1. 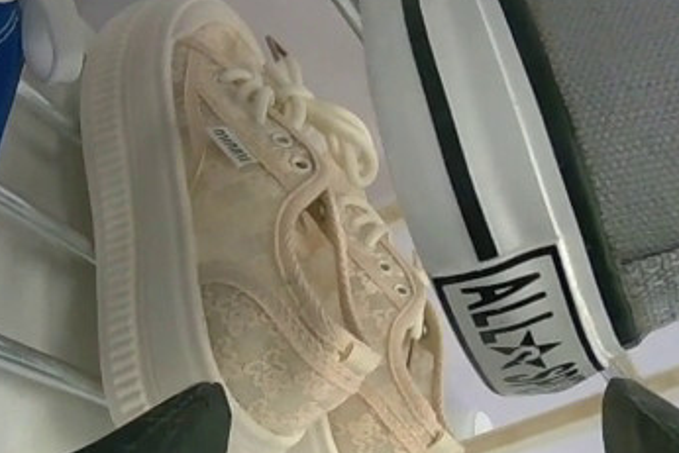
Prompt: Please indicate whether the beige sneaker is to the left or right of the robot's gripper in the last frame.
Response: left

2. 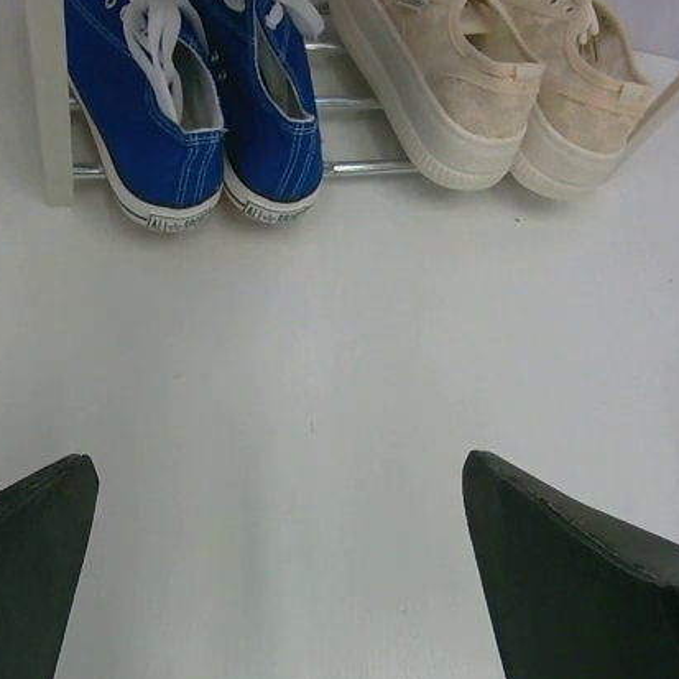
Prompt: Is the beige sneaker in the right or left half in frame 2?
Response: right

